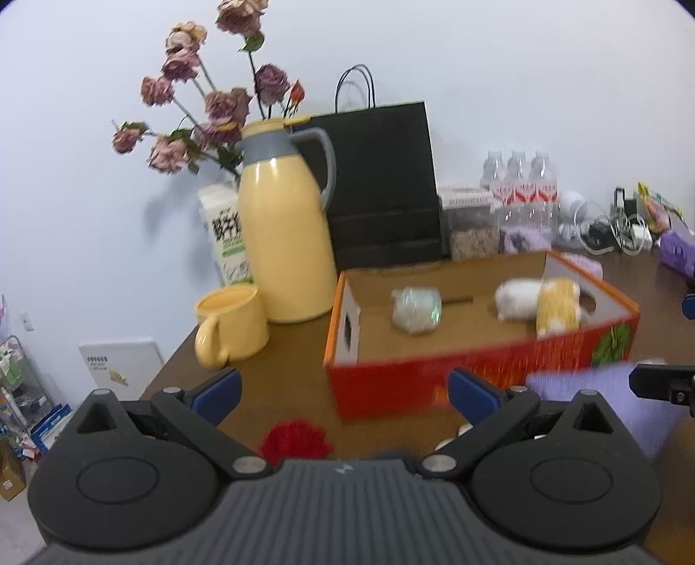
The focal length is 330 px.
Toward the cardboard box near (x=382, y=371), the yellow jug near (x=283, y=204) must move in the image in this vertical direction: down.
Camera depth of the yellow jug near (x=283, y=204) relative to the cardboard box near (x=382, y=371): farther.
